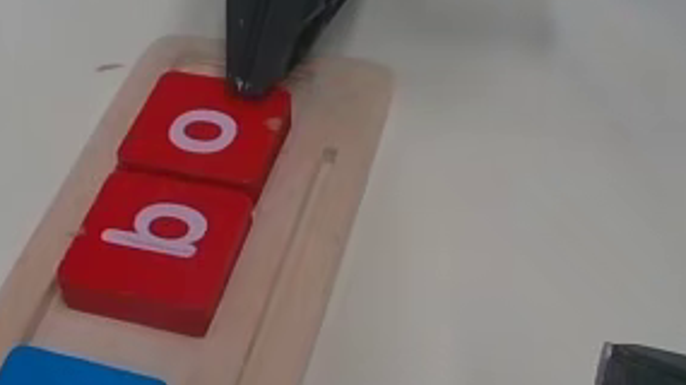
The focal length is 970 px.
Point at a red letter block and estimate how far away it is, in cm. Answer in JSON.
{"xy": [152, 251], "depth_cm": 18.0}
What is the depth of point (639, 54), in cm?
22.5
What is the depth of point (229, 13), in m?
0.207
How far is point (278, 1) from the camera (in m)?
0.203
